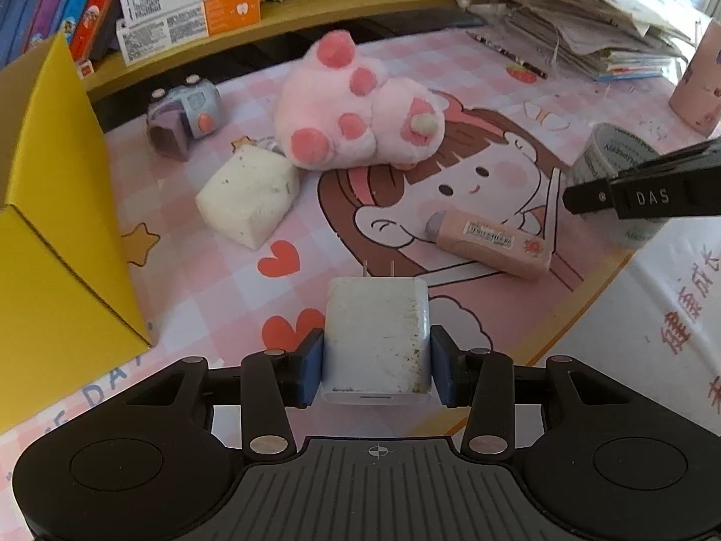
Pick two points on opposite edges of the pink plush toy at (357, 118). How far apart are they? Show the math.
Actual size ≈ 7.0 cm
Edge pixels: (321, 170), (388, 75)
Size in the image = √((388 − 321)² + (170 − 75)²) = 116 px
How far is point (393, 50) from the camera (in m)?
0.371
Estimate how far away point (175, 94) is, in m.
0.236
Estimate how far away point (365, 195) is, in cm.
24.1
